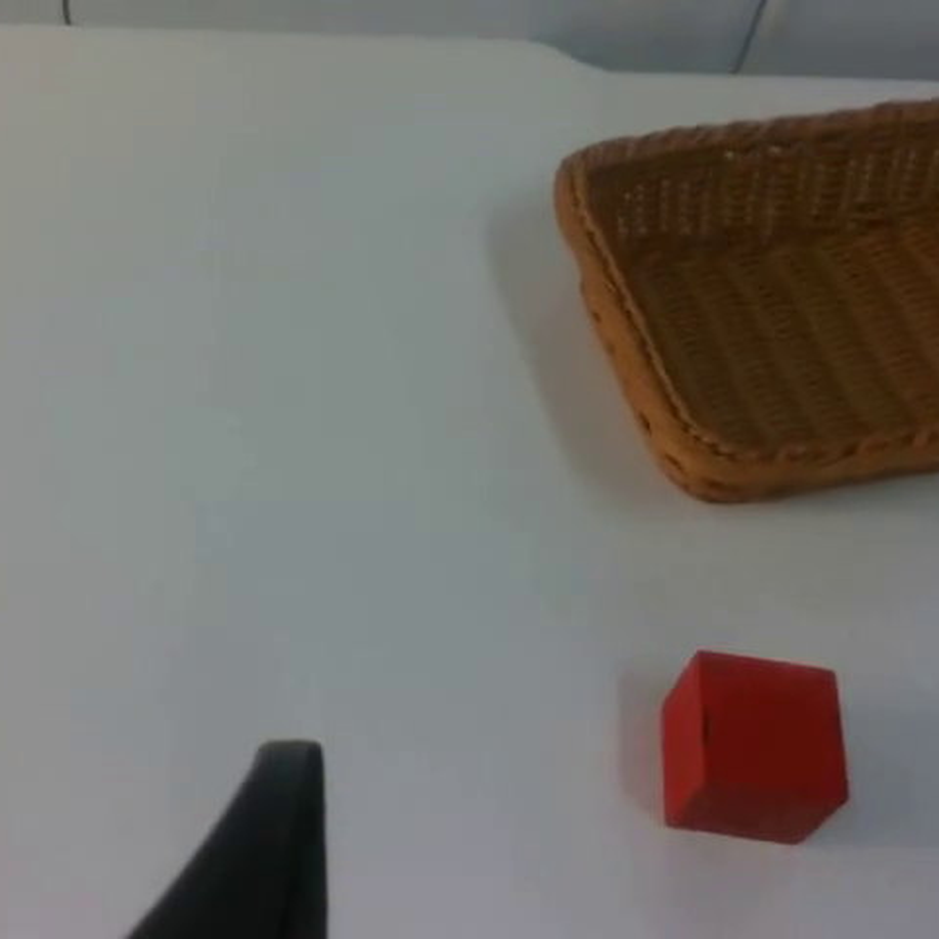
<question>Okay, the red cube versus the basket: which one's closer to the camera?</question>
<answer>Should be the red cube.</answer>
